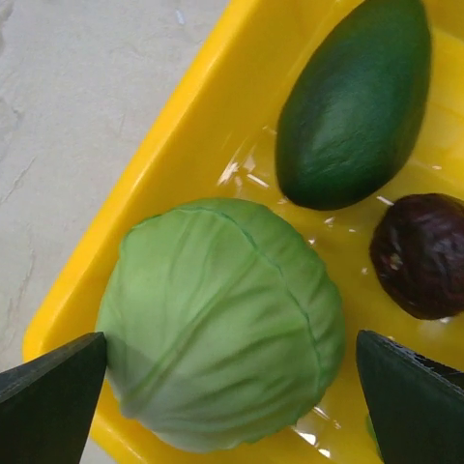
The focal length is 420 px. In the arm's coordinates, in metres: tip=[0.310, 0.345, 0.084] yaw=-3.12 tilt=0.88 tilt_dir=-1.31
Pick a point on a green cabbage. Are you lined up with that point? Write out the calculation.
Green cabbage: pixel (221, 311)
Going straight down, the gripper lands at: (229, 340)
Error right in the image ≈ 0.004 m
Error up in the image ≈ 0.011 m
Image right, in the arm's axes = (cos(yaw), sin(yaw)) = (cos(-3.12), sin(-3.12)) = (-1.000, -0.022)
Image up, in the arm's axes = (-sin(yaw), cos(yaw)) = (0.022, -1.000)
Move = error right × image right + error up × image up = 0.004 × (-1.000, -0.022) + 0.011 × (0.022, -1.000) = (-0.004, -0.011) m
Goal = tip + move = (0.310, 0.345) + (-0.004, -0.011) = (0.306, 0.334) m
Length of the move = √((-0.004)² + (-0.011)²) = 0.012 m
Lined up (within 0.02 m)? 0.012 < 0.02, so yes
